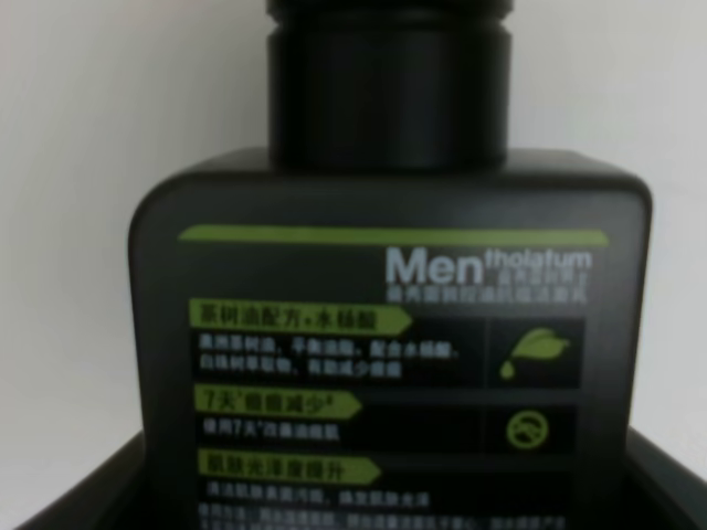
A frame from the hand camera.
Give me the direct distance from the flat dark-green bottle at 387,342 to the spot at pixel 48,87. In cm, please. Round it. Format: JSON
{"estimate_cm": 11}
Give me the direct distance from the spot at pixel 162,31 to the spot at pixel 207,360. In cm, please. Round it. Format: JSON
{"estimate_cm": 9}
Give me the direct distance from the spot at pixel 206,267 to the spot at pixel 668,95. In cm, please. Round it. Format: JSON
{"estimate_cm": 11}
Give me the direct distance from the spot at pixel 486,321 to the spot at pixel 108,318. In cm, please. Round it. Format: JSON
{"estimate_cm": 11}
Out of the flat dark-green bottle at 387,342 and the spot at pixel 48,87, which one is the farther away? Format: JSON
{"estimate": "spot at pixel 48,87"}
